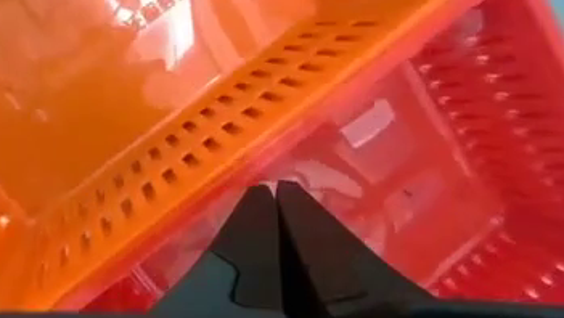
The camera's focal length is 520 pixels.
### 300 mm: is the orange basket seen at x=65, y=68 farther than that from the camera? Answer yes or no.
No

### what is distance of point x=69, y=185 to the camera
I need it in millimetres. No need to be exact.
206 mm

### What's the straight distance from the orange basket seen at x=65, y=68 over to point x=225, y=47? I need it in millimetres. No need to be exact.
67 mm

